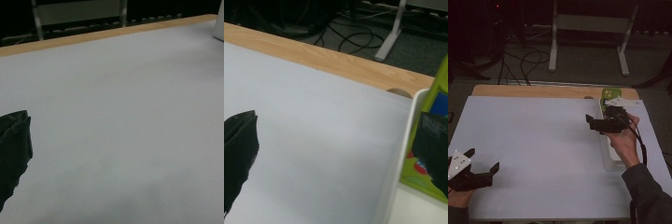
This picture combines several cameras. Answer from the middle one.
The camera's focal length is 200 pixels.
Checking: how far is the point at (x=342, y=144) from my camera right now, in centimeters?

Somewhere near 27.8 centimeters.

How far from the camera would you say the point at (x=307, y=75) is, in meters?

It's about 0.368 meters away.

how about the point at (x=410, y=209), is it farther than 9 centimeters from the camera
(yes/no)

Yes.

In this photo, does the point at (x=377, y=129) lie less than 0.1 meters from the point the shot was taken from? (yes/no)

No.

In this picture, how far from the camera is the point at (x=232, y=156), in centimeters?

6.8 centimeters.

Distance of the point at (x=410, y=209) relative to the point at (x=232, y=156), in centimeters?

It's about 21.7 centimeters.

